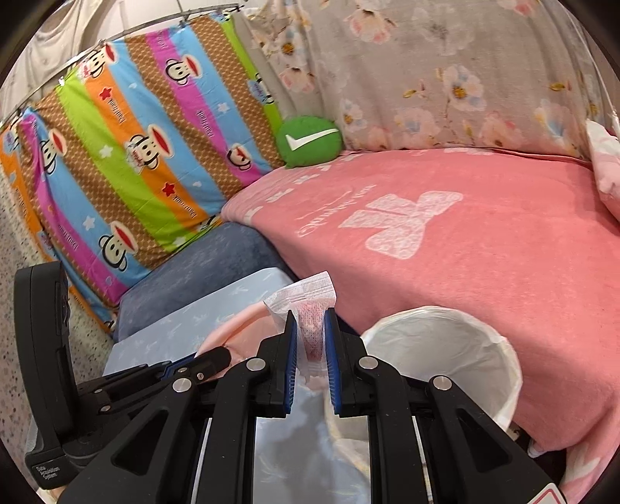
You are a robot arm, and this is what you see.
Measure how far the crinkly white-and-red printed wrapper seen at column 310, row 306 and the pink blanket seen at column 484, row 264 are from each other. Roughly 31.7 centimeters.
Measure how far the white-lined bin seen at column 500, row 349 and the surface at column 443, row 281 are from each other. Roughly 13.6 centimeters.
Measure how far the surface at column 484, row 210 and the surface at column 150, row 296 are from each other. Roughly 105.5 centimeters.
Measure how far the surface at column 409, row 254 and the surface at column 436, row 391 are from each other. Roughly 35.7 centimeters.
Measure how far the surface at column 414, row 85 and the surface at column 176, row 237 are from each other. Roughly 121.0 centimeters.
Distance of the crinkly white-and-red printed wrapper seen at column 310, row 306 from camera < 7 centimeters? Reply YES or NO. NO.
